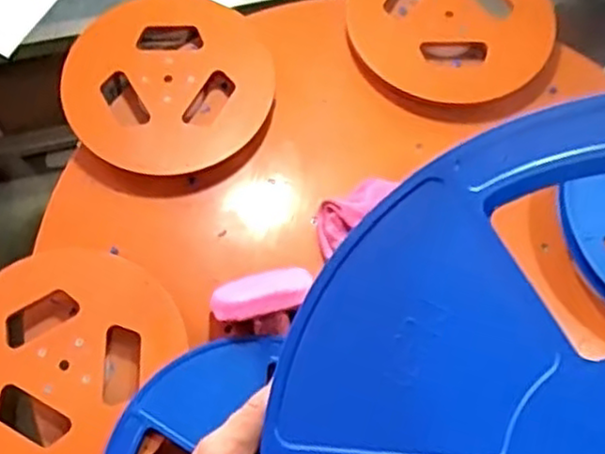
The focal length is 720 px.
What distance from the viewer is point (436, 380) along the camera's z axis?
0.330m

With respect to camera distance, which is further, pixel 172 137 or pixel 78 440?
pixel 172 137

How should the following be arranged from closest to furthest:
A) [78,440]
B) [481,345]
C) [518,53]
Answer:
[481,345], [78,440], [518,53]

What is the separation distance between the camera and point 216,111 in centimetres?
91.7

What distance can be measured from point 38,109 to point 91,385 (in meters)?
0.720

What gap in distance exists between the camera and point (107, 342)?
78.8 centimetres

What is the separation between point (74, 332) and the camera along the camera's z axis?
2.585 ft

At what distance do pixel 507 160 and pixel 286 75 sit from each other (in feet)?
2.053

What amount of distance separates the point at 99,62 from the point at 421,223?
26.35 inches

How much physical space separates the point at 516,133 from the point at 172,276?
0.558 m

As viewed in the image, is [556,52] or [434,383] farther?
[556,52]

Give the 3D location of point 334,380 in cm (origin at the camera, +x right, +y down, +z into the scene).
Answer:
(1.5, 7.4, 34.4)

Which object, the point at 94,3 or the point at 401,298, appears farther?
the point at 94,3

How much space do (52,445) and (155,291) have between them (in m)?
0.203

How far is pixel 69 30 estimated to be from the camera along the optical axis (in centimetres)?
102.6

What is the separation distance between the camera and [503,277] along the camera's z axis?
0.337m

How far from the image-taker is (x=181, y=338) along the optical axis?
31.55 inches

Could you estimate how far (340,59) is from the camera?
3.151ft

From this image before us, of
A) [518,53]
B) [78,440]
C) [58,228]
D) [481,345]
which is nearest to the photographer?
[481,345]

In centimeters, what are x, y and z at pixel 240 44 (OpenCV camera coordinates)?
(-8.2, -24.0, 94.5)

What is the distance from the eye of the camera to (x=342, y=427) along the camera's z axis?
13.23 inches

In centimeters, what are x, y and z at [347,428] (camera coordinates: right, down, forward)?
(2.0, 9.4, 33.5)

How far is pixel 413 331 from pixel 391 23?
718mm
